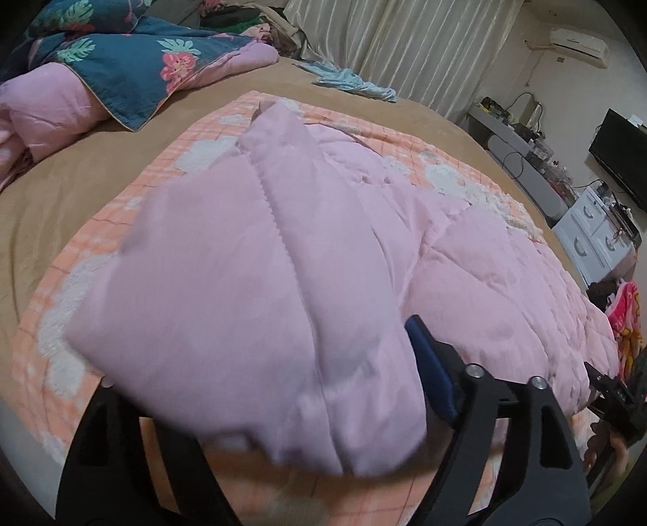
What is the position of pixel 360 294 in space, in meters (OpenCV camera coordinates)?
(0.013, 0.013, 0.085)

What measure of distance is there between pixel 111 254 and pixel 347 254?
22.2 centimetres

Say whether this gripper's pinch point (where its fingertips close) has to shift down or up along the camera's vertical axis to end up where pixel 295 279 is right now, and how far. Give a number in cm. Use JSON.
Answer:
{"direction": "up", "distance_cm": 2.7}

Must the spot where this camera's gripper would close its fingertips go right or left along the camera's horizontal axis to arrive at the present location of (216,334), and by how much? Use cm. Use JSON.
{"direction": "left", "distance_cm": 3.1}

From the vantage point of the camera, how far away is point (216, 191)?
99 millimetres

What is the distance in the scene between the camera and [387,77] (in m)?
2.043

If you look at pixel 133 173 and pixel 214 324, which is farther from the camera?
pixel 133 173

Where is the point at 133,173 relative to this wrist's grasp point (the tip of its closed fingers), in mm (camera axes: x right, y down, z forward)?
(-263, -151, 127)

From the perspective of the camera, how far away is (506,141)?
1630mm

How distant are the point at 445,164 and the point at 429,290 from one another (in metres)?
0.588

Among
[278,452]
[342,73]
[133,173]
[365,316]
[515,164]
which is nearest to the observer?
[278,452]

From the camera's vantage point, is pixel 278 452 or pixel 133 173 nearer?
pixel 278 452

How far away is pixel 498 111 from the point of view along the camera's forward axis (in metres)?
1.942

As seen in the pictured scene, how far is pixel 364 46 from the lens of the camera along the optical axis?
179.5 cm

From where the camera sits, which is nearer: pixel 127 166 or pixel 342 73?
pixel 127 166

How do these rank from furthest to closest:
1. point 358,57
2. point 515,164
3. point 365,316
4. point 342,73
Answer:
1. point 358,57
2. point 515,164
3. point 342,73
4. point 365,316

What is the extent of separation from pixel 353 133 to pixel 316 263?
0.523 metres

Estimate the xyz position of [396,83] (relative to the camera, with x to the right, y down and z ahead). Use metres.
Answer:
(0.781, -1.841, 2.082)

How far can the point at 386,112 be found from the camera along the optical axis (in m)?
0.809

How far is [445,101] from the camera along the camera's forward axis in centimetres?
212.3

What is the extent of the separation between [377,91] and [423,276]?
1.109 m

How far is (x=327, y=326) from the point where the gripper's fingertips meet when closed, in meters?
0.056

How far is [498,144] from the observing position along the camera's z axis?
1.710m

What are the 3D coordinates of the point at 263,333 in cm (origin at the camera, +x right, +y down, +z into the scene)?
(-1.8, 2.3, 7.0)

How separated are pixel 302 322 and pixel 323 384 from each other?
2.1 centimetres

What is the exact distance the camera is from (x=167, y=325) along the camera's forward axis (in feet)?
0.211

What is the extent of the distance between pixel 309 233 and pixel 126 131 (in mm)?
489
